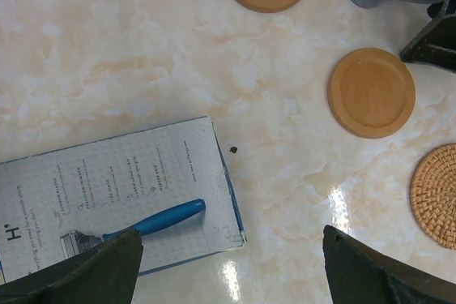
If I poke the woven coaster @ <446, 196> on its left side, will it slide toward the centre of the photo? No
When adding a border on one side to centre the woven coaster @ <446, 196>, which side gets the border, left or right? Right
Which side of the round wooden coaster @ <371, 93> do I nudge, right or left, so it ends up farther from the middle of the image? Left
